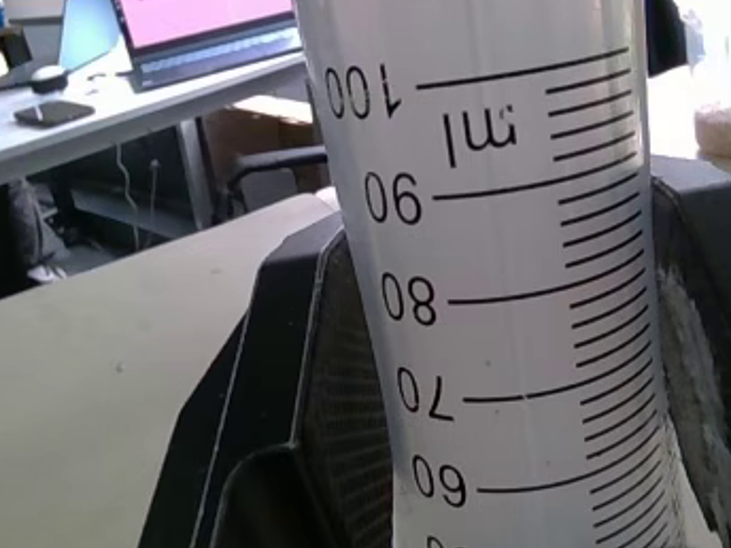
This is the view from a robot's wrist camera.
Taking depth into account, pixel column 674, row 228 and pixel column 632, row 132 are 0.4 inches apart.
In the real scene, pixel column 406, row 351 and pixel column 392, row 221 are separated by 0.5 inches, point to point.
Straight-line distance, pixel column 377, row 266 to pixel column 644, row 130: 1.1 inches.
